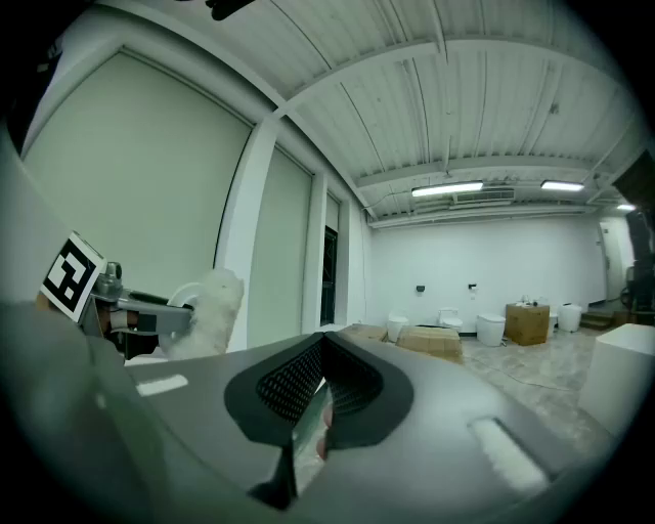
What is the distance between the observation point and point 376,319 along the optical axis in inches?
119.93

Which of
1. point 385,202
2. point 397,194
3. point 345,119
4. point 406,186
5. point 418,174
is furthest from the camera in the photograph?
point 385,202

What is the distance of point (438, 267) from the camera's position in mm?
2624

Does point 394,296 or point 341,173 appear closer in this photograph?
point 341,173

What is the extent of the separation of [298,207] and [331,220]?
743 millimetres

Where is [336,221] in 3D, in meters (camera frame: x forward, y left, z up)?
(2.435, -0.194, 0.586)

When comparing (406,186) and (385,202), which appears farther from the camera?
(385,202)

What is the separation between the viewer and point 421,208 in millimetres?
2635

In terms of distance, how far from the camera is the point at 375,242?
3369 mm

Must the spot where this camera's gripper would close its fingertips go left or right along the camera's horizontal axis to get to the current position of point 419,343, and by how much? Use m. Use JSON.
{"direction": "right", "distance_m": 0.759}

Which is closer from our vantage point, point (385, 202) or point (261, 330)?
point (261, 330)

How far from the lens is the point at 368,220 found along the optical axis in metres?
3.210

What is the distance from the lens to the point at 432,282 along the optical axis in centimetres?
264.3

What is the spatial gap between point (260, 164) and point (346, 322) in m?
2.172

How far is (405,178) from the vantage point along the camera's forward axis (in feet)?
6.265

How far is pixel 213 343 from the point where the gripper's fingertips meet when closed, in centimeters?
13.1

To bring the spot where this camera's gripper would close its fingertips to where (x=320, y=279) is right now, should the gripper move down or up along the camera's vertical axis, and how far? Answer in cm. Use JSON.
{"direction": "down", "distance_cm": 18.4}

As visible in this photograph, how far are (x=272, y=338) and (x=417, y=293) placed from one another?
274.6 cm

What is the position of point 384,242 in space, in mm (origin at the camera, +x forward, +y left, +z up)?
(3270, -1329, 353)

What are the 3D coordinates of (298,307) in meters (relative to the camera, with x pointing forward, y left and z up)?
(1.593, 0.275, -0.529)

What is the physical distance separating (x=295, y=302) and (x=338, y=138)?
1.992 metres

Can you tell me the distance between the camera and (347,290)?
2224 millimetres

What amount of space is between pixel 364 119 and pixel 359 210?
1.651 meters

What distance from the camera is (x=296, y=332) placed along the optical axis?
1536 mm

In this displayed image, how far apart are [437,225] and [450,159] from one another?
1.519m

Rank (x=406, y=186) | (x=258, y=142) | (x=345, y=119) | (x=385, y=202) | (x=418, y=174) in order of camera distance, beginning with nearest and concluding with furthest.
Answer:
(x=258, y=142) < (x=345, y=119) < (x=418, y=174) < (x=406, y=186) < (x=385, y=202)

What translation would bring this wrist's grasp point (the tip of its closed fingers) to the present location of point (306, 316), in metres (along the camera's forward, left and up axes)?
(1.488, 0.182, -0.580)
